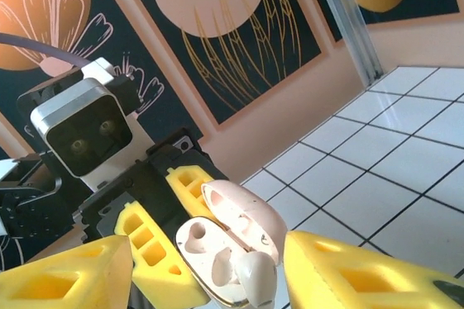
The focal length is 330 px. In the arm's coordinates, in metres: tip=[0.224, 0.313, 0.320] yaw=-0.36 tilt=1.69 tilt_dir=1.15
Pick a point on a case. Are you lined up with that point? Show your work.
Case: at (212, 254)
Where the gripper would land if lowered straight down: below the picture
Gap right in the picture ≈ -0.014 m
Gap up in the picture ≈ 0.039 m
Picture right, in the arm's axes = (cos(yaw), sin(yaw)) = (cos(-0.36), sin(-0.36)) = (0.936, -0.352)
Picture up, in the arm's axes = (-sin(yaw), cos(yaw)) = (0.352, 0.936)
Move = gap right · picture right + gap up · picture up = -0.014 · (0.936, -0.352) + 0.039 · (0.352, 0.936) = (0.001, 0.041) m
Target = tip + move = (0.224, 0.313) + (0.001, 0.041) = (0.225, 0.354) m
Distance to move = √(0.001² + 0.041²) = 0.041 m
Lined up (within 0.02 m)? 0.041 ≥ 0.02, so no
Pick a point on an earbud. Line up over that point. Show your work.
Earbud: at (254, 279)
Where the gripper would land if lowered straight down: below the picture
Gap right in the picture ≈ 0.001 m
Gap up in the picture ≈ 0.022 m
Picture right, in the arm's axes = (cos(yaw), sin(yaw)) = (cos(-0.36), sin(-0.36)) = (0.936, -0.352)
Picture up, in the arm's axes = (-sin(yaw), cos(yaw)) = (0.352, 0.936)
Move = gap right · picture right + gap up · picture up = 0.001 · (0.936, -0.352) + 0.022 · (0.352, 0.936) = (0.009, 0.020) m
Target = tip + move = (0.224, 0.313) + (0.009, 0.020) = (0.233, 0.333) m
Distance to move = √(0.009² + 0.020²) = 0.022 m
Lined up already (within 0.02 m)? 0.022 ≥ 0.02, so no
